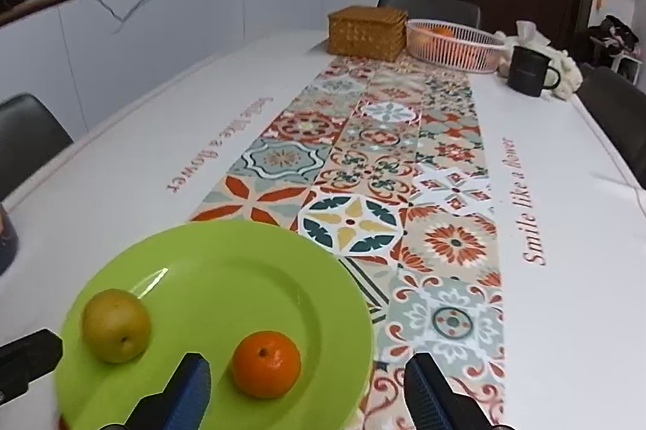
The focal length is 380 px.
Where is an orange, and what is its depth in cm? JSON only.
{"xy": [265, 360], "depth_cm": 20.7}
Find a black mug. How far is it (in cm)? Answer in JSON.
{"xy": [526, 72], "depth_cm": 63.6}
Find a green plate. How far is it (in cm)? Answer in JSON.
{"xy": [217, 281], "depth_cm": 28.8}
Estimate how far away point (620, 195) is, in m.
0.41
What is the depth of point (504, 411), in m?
0.21
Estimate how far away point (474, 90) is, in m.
0.64
